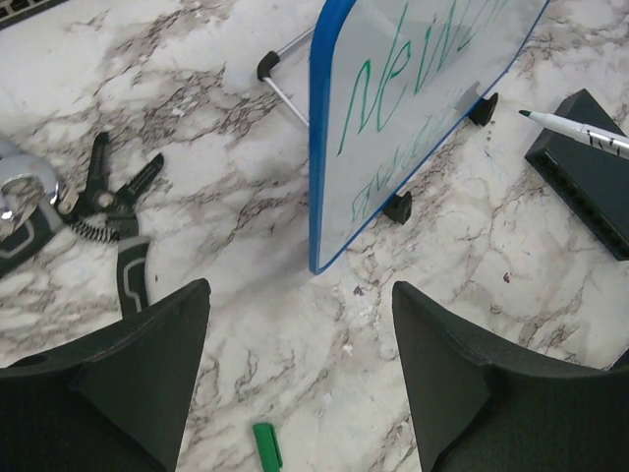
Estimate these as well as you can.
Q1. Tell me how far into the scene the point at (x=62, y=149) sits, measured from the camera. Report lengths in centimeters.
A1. 25.9cm

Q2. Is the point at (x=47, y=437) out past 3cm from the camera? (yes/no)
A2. yes

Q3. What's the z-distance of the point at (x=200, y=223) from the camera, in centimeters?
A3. 28.1cm

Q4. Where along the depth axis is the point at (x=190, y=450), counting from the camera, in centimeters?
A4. 25.6cm

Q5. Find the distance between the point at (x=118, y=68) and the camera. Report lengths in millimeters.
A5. 279mm

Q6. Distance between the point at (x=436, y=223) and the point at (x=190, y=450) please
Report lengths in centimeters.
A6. 26.3cm

